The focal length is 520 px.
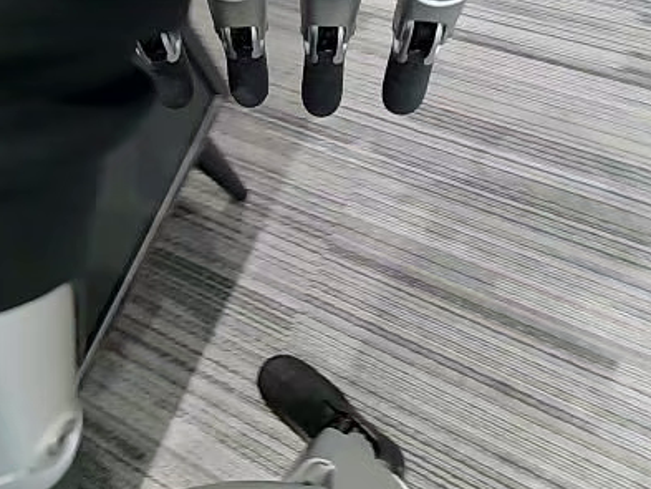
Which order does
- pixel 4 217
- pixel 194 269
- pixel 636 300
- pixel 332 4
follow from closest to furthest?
pixel 4 217 → pixel 332 4 → pixel 636 300 → pixel 194 269

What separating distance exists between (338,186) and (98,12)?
600mm

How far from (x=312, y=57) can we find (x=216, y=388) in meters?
0.523

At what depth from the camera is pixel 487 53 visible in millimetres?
670

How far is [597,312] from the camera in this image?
57.6cm

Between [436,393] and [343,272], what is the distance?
0.165m

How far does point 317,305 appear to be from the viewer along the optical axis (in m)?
0.622

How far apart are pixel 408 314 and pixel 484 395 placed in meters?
0.112

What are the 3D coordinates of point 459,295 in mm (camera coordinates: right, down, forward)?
(148, 56, 600)

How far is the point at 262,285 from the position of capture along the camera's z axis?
25.09 inches

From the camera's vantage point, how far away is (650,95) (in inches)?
24.76

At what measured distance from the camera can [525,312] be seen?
585 mm

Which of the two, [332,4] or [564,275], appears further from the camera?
[564,275]

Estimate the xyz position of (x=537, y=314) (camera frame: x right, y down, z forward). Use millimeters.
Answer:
(224, 73, 583)

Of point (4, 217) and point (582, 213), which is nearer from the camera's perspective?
point (4, 217)

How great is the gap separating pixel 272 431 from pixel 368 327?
0.522 feet

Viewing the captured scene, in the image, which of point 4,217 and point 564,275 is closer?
point 4,217

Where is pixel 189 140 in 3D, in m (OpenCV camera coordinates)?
(-0.117, -0.090, 0.441)

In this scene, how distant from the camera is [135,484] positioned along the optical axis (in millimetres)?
605

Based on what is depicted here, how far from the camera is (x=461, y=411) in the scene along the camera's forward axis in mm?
569

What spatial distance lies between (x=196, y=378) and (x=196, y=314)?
0.252 feet

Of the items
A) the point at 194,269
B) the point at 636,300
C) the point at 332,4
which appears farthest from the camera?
the point at 194,269

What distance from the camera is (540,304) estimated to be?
58.6 cm
